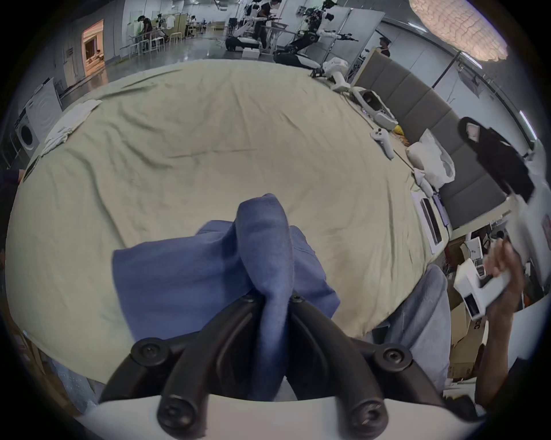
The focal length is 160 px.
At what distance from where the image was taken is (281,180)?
0.847 feet

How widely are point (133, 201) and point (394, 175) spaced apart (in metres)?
0.62

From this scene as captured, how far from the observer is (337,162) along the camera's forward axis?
1.066ft

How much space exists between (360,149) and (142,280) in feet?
1.75

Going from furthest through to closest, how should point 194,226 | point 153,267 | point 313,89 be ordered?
1. point 313,89
2. point 194,226
3. point 153,267

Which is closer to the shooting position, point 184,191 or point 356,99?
point 184,191

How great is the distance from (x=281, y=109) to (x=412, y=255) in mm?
485

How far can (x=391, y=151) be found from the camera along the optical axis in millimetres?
431

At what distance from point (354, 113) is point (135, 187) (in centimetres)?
73.3

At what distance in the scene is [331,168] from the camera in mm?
309

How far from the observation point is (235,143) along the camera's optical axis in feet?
0.87

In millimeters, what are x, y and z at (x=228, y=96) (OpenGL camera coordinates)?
(-123, 323, -332)

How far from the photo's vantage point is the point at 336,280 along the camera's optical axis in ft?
0.70

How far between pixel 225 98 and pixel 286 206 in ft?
1.10

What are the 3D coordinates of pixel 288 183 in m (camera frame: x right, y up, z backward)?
(0.021, 0.060, -0.259)

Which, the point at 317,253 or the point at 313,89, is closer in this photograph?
the point at 317,253

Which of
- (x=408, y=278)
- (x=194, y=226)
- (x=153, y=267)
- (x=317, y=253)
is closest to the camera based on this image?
(x=153, y=267)

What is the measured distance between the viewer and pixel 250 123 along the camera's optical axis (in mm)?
301

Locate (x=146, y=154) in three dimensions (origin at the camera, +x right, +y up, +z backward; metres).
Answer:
(-0.222, 0.113, -0.207)

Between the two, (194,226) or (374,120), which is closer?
(194,226)

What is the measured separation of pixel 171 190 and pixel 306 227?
8.03 inches

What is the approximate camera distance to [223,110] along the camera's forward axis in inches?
11.79

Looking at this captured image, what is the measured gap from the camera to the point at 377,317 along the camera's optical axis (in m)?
0.20
